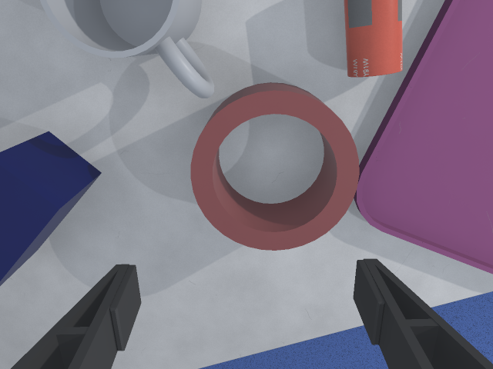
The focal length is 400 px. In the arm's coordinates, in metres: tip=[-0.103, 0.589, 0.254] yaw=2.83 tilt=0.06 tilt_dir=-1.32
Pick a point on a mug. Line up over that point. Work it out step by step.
Mug: pixel (134, 30)
Where the gripper would land: (251, 134)
Offset right in the image: about -0.075 m
Offset up in the image: about 0.071 m
Image right, in the arm's axes = (cos(yaw), sin(yaw)) = (cos(2.83), sin(2.83)) = (-0.952, 0.307)
Image up, in the arm's axes = (-sin(yaw), cos(yaw)) = (-0.307, -0.952)
Move = offset right * image right + offset up * image up = -0.075 * (-0.952, 0.307) + 0.071 * (-0.307, -0.952) = (0.050, -0.091) m
New position = tip + move = (-0.103, 0.589) + (0.050, -0.091) = (-0.053, 0.498) m
Length of the move = sqrt(0.050^2 + (-0.091)^2) = 0.104 m
Lined up before the move (within 0.02 m)? 0.104 >= 0.02, so no
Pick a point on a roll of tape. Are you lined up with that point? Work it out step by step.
Roll of tape: pixel (292, 214)
Where the gripper would land: (251, 134)
Offset right in the image: about 0.028 m
Offset up in the image: about -0.050 m
Image right, in the arm's axes = (cos(yaw), sin(yaw)) = (cos(2.83), sin(2.83)) = (-0.952, 0.307)
Image up, in the arm's axes = (-sin(yaw), cos(yaw)) = (-0.307, -0.952)
Move = offset right * image right + offset up * image up = 0.028 * (-0.952, 0.307) + (-0.050) * (-0.307, -0.952) = (-0.011, 0.056) m
New position = tip + move = (-0.103, 0.589) + (-0.011, 0.056) = (-0.114, 0.645) m
Length of the move = sqrt((-0.011)^2 + 0.056^2) = 0.057 m
Lined up (within 0.02 m)? 0.057 >= 0.02, so no
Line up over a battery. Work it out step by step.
Battery: pixel (373, 37)
Where the gripper would land: (251, 134)
Offset right in the image: about 0.071 m
Offset up in the image: about 0.064 m
Image right, in the arm's axes = (cos(yaw), sin(yaw)) = (cos(2.83), sin(2.83)) = (-0.952, 0.307)
Image up, in the arm's axes = (-sin(yaw), cos(yaw)) = (-0.307, -0.952)
Move = offset right * image right + offset up * image up = 0.071 * (-0.952, 0.307) + 0.064 * (-0.307, -0.952) = (-0.087, -0.039) m
New position = tip + move = (-0.103, 0.589) + (-0.087, -0.039) = (-0.190, 0.550) m
Length of the move = sqrt((-0.087)^2 + (-0.039)^2) = 0.095 m
Lined up before the move (within 0.02 m)? 0.095 >= 0.02, so no
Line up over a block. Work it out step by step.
Block: pixel (37, 195)
Where the gripper would land: (251, 134)
Offset right in the image: about -0.122 m
Offset up in the image: about -0.018 m
Image right, in the arm's axes = (cos(yaw), sin(yaw)) = (cos(2.83), sin(2.83)) = (-0.952, 0.307)
Image up, in the arm's axes = (-sin(yaw), cos(yaw)) = (-0.307, -0.952)
Move = offset right * image right + offset up * image up = -0.122 * (-0.952, 0.307) + (-0.018) * (-0.307, -0.952) = (0.122, -0.020) m
New position = tip + move = (-0.103, 0.589) + (0.122, -0.020) = (0.019, 0.569) m
Length of the move = sqrt(0.122^2 + (-0.020)^2) = 0.124 m
Lined up before the move (within 0.02 m)? 0.124 >= 0.02, so no
